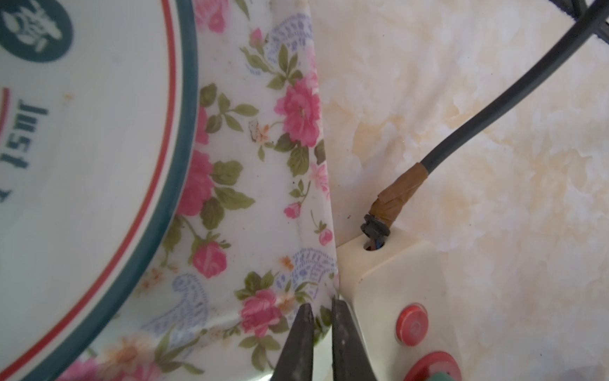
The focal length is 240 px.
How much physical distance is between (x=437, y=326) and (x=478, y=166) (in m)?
0.097

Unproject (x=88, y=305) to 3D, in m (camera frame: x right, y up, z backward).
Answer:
(-0.058, -0.029, -0.068)

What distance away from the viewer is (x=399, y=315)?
0.097 meters

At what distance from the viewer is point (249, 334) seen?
0.336 feet

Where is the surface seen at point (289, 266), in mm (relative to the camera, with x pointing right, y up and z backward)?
(-6, -32, -107)

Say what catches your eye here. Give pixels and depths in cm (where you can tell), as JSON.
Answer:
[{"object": "round dark green emblem", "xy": [29, 26]}, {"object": "plate", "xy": [89, 187], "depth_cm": 7.5}]

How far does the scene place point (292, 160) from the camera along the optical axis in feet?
0.339

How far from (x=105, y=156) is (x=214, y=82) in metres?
0.043

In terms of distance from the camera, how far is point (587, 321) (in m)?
0.200

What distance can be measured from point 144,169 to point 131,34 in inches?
1.47

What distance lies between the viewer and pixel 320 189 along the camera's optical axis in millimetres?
94

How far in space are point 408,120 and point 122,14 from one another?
0.123 meters

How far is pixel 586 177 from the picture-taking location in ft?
0.601

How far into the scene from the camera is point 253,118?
9.7 centimetres

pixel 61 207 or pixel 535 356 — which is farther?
pixel 535 356

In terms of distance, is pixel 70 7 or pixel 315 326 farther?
pixel 315 326

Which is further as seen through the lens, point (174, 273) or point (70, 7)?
point (174, 273)

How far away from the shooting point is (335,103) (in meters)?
0.112
